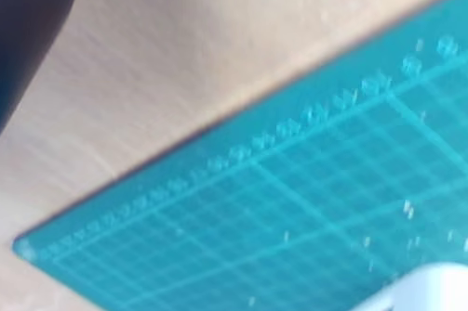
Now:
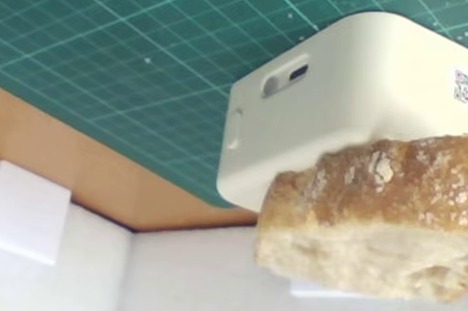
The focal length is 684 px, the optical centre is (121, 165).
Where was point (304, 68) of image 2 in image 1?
[389, 310]
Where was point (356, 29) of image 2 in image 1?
[430, 277]
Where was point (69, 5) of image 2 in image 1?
[185, 253]
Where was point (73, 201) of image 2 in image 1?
out of view
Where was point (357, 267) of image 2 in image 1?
out of view
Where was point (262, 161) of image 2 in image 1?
out of view
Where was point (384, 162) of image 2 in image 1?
out of view
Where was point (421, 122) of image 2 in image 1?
out of view
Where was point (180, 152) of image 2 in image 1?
out of view
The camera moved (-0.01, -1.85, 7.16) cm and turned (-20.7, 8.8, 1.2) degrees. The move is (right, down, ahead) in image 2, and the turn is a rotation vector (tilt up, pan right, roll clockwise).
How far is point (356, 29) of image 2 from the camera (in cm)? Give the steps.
Match in image 1: (430, 277)
Lens distortion: too large to triangulate
Depth by eye ≈ 28.4 cm
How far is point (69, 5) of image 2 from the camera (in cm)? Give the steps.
Match in image 1: (185, 253)
Lens distortion: small
With the camera's turn undone = (185, 253) rotated by (20.7, -8.8, -1.2) degrees = (78, 2)
Shift in x = 78 − 69 = 9 px, too small to triangulate
Depth by eye ≈ 32.8 cm
